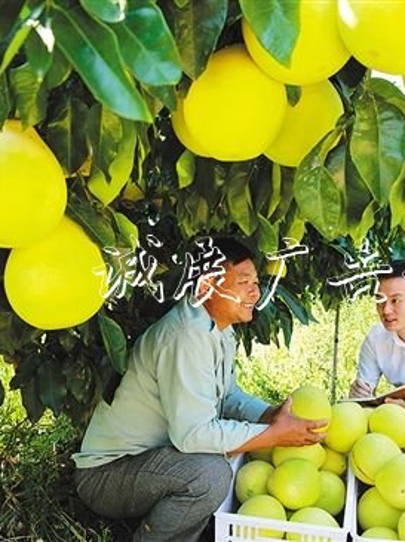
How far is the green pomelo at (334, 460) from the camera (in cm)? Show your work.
Opposite edges: (325, 459), (346, 466)
True size ≈ 6.9 cm
Size in the image = sqrt((346 - 325)^2 + (466 - 459)^2) = 22 px
Focal length ≈ 780 px
Distance from the camera = focal length * true size / size in the image = 780 * 6.9 / 22 = 244.6 cm
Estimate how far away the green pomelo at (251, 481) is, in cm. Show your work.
Opposite edges: (270, 464), (238, 501)
True size ≈ 14.3 cm
Size in the image = sqrt((270 - 238)^2 + (501 - 464)^2) = 49 px
Distance from the camera = focal length * true size / size in the image = 780 * 14.3 / 49 = 227.6 cm
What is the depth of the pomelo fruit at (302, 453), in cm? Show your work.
Opposite edges: (271, 453), (326, 456)
True size ≈ 15.8 cm
Size in the image = sqrt((326 - 271)^2 + (456 - 453)^2) = 55 px
Distance from the camera = focal length * true size / size in the image = 780 * 15.8 / 55 = 224.1 cm
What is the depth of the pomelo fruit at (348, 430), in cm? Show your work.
Opposite edges: (345, 401), (345, 453)
True size ≈ 15.6 cm
Size in the image = 453 - 401 = 52 px
Distance from the camera = focal length * true size / size in the image = 780 * 15.6 / 52 = 234.0 cm
